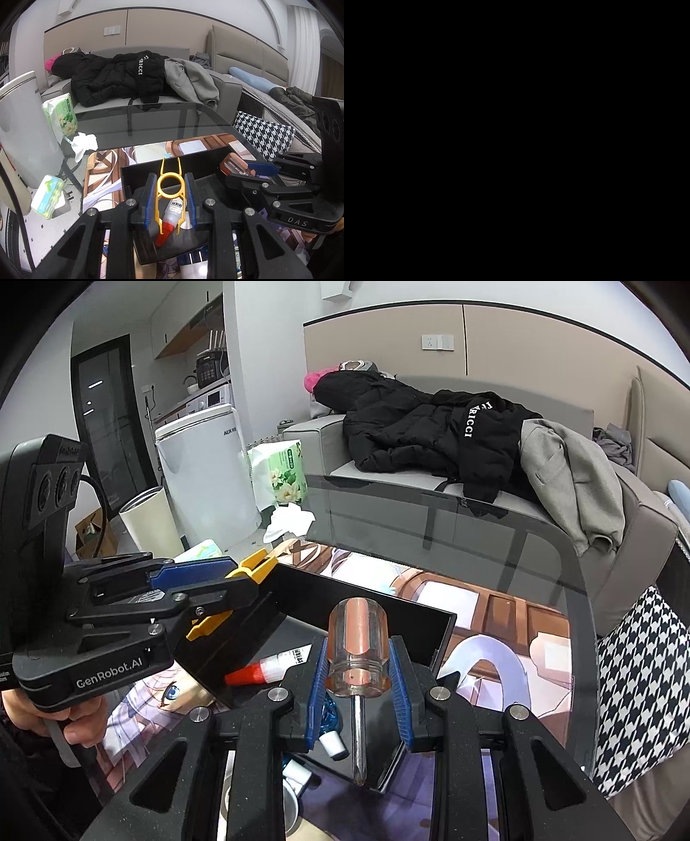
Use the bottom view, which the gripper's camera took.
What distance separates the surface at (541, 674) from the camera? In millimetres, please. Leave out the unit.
190
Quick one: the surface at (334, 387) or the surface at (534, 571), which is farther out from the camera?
surface at (334, 387)
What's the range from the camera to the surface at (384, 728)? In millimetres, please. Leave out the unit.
176
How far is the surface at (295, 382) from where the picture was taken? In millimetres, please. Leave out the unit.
1295
